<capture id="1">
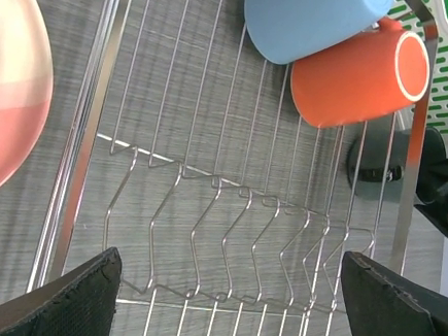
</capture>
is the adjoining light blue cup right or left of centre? right
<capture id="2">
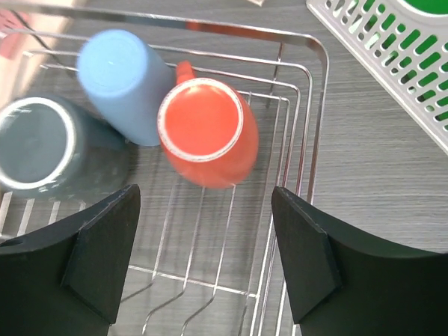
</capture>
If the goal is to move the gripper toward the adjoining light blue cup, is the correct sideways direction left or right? left
